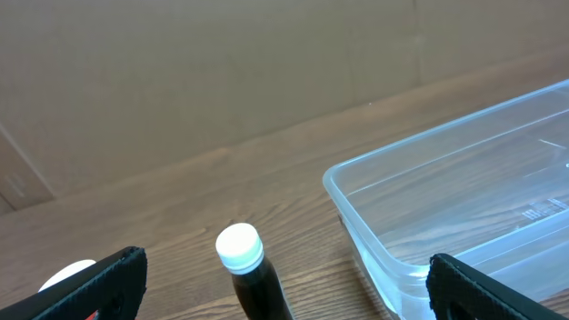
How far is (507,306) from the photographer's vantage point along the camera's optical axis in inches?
2.46

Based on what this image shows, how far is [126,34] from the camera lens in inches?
19.71

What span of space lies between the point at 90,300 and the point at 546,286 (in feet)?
0.951

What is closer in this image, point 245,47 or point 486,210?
point 486,210

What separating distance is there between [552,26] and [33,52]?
39.52 inches

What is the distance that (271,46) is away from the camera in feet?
1.802

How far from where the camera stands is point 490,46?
61.9cm

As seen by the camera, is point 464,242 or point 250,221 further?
point 250,221

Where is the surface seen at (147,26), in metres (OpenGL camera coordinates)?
(-0.233, 0.227, -0.501)

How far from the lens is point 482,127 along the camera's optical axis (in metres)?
0.298

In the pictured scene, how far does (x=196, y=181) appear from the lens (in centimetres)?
52.1

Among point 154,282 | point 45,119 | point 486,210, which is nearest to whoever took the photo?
point 486,210

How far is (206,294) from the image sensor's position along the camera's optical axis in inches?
11.97

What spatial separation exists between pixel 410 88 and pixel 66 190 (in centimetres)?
75.1

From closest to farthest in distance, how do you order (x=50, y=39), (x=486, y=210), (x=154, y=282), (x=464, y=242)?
(x=464, y=242), (x=486, y=210), (x=154, y=282), (x=50, y=39)

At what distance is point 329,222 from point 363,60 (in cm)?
37.9

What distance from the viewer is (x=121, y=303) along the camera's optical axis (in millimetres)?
83

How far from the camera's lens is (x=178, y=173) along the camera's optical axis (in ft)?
1.872

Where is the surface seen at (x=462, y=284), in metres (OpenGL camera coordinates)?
(0.047, -0.033, -0.077)

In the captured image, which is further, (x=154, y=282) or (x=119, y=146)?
(x=119, y=146)

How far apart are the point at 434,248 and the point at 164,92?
503 millimetres

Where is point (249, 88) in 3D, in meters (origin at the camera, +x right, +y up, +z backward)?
(-0.068, 0.139, -0.576)

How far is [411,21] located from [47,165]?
766 mm
